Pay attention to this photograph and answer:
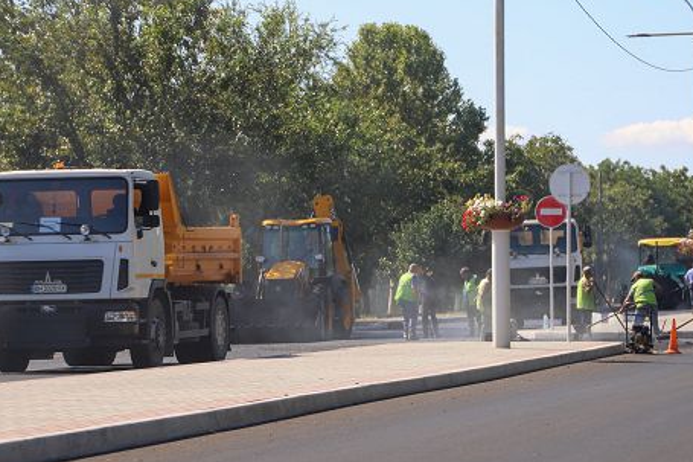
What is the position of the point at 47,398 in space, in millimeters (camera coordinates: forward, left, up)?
(15502, 3002, -1685)

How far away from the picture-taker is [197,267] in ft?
83.0

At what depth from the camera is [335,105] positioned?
67.2m

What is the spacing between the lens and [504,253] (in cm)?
2566

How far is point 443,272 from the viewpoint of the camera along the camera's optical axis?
249ft

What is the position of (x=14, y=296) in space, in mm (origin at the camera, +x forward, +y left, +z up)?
(22452, 4829, -953)

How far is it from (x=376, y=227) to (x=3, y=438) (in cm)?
5642

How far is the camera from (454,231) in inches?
2993

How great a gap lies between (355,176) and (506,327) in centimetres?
3963

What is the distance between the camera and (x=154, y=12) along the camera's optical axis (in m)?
40.7

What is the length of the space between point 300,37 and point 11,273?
2575 cm

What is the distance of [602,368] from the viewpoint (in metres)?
23.1

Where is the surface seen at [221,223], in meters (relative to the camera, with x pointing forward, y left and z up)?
(45.15, 3.66, 0.22)

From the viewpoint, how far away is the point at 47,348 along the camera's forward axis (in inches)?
883

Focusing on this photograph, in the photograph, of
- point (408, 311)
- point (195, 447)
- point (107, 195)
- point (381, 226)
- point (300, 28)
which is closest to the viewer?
point (195, 447)

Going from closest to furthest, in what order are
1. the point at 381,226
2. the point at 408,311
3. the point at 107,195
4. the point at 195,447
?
the point at 195,447 < the point at 107,195 < the point at 408,311 < the point at 381,226

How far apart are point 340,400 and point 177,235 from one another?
9227 mm

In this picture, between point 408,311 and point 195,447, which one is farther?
point 408,311

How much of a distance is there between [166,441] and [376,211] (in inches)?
2121

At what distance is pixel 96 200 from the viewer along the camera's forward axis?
73.5 ft

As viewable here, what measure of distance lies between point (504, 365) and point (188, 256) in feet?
20.5

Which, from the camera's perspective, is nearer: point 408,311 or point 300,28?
point 408,311

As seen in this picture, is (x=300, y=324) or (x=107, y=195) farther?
(x=300, y=324)
